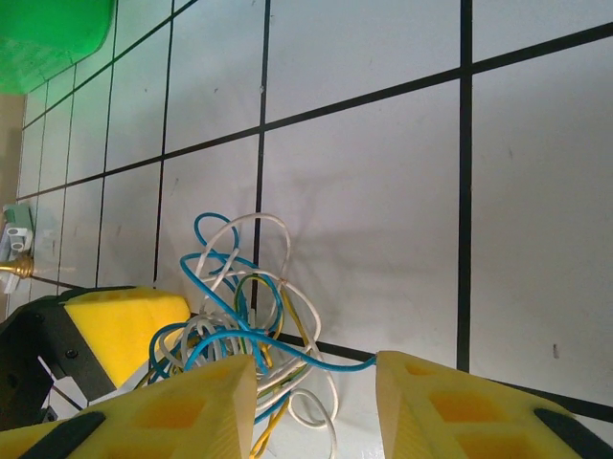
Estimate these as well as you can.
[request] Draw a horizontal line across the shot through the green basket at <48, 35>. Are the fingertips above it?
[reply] No.
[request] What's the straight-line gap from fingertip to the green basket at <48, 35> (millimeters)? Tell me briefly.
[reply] Right now, the green basket at <48, 35> is 363 millimeters from the gripper tips.
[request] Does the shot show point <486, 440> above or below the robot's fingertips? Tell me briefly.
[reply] Point <486, 440> appears below the robot's fingertips in the shot.
